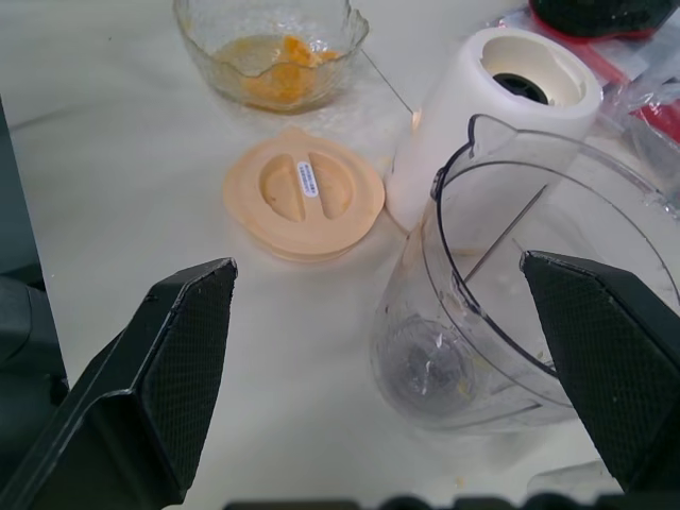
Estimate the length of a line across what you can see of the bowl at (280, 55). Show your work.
Physical size ≈ 15.1 cm
Endpoints: (191, 55), (354, 55)
Size in the image = 354 − 191 = 163 px
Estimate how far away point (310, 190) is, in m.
0.35
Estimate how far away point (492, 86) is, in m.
0.27
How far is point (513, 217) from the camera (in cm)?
24.3
